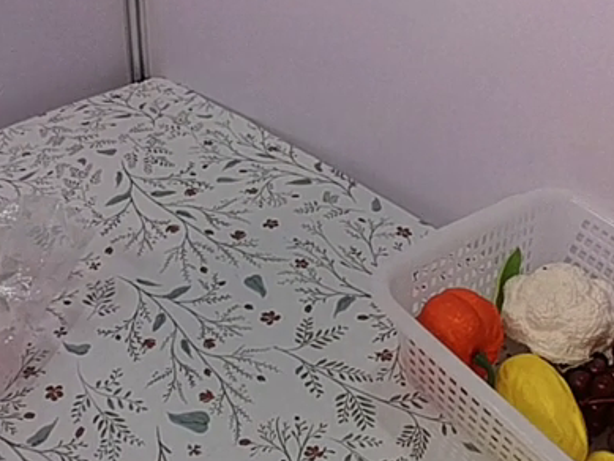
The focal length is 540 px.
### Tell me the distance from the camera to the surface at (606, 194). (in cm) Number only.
44.6

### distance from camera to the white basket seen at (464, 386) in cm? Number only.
29.4

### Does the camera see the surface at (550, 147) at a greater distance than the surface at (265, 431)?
Yep.

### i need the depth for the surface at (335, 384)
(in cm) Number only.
41.8

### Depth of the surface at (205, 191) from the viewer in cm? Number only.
63.9

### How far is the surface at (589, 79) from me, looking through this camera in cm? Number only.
41.7

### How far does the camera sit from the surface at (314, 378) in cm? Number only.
42.3

